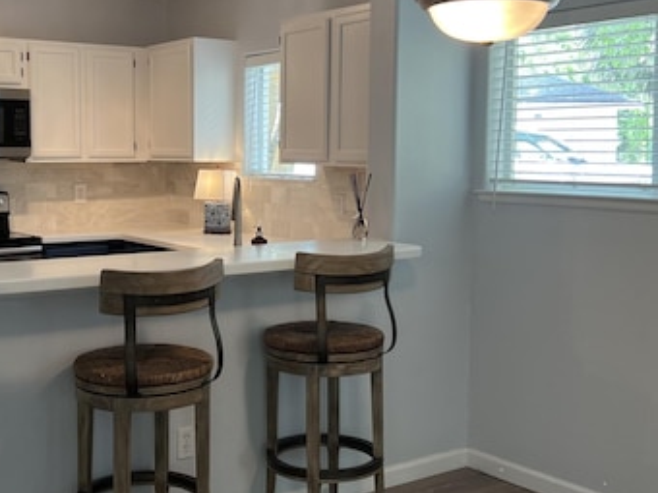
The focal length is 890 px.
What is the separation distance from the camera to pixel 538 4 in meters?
2.20

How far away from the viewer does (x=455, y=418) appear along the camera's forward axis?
4035mm

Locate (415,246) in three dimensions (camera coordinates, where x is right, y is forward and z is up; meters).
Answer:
(0.34, 3.63, 0.00)

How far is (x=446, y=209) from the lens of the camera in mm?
3880

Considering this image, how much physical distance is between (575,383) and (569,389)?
38mm

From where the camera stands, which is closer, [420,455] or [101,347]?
[101,347]

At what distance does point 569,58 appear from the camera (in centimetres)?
361

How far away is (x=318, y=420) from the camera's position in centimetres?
312

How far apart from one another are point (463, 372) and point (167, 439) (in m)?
1.59

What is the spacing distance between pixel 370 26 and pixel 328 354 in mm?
1489

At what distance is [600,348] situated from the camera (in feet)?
11.6

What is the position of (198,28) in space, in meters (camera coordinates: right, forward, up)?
(-0.85, 5.69, 1.42)

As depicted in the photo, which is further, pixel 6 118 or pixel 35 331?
pixel 6 118

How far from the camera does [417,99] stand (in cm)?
373

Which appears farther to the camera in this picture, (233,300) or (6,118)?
(6,118)

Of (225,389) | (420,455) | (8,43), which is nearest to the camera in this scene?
(225,389)

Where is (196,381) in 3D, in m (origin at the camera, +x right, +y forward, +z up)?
(-0.41, 2.72, -0.41)

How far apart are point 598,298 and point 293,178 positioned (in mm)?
1953

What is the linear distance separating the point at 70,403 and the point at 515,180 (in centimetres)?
204

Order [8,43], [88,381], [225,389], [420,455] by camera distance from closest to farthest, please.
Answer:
[88,381], [225,389], [420,455], [8,43]

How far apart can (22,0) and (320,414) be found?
11.7 ft

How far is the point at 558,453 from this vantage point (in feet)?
12.2

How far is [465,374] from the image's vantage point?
4.05 metres
